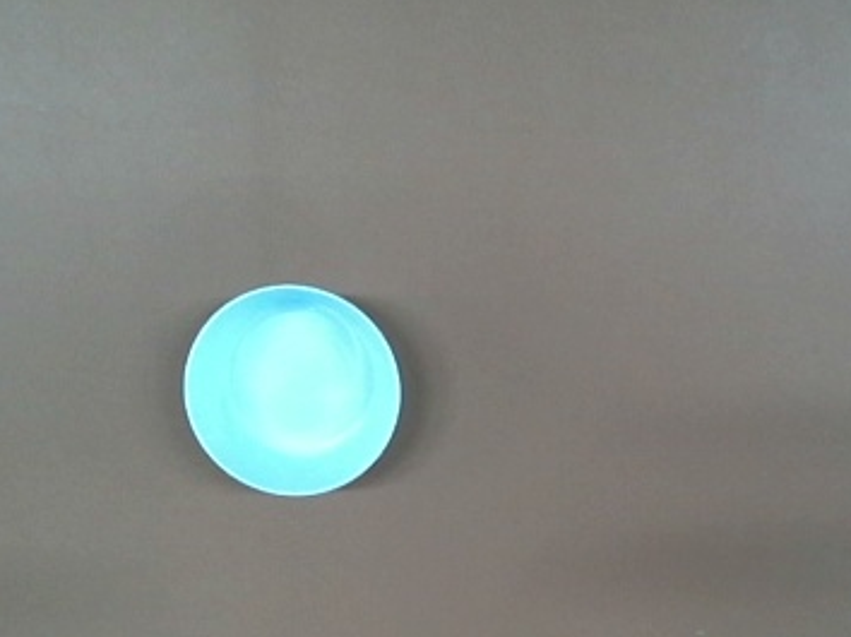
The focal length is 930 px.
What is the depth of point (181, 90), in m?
0.521
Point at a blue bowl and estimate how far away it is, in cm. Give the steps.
Pixel: (294, 388)
Edge pixels: (183, 390), (402, 390)
Apparent size = 402 − 183 = 219 px
Physical size ≈ 12.4 cm
Distance = focal length × physical size ÷ apparent size = 930 × 12.4 ÷ 219 = 52.7 cm
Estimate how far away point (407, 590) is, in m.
0.596
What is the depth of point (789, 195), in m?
0.553
